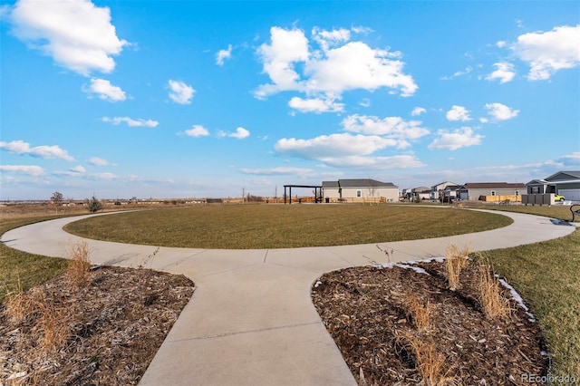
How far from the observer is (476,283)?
14.7ft

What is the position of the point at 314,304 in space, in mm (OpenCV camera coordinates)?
(345, 1550, 3721)

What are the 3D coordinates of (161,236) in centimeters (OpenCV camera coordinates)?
(-462, 155, 969)

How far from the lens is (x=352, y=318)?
338 cm

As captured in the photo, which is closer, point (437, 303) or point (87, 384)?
point (87, 384)

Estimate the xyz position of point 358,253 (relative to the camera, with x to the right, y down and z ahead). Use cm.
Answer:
(167, 147, 657)

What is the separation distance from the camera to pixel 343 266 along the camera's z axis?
17.8 feet

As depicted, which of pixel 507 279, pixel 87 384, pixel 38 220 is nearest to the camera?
pixel 87 384

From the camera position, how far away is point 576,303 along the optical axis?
3.71m

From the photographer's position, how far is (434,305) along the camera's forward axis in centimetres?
363

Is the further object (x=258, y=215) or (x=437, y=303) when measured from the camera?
(x=258, y=215)

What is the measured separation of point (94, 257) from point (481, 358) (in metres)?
7.65

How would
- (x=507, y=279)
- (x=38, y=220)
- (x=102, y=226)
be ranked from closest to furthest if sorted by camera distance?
(x=507, y=279)
(x=102, y=226)
(x=38, y=220)

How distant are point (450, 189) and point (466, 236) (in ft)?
227

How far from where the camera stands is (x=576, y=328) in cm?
308

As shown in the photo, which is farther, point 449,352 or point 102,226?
point 102,226

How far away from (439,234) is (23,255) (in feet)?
40.5

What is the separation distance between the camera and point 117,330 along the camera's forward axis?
3.11 m

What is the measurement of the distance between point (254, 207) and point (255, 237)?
75.7 ft

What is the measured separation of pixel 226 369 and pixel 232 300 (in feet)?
4.85

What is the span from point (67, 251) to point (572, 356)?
9644mm

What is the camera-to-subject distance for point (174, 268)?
5465mm

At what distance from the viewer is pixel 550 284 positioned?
4.45 meters
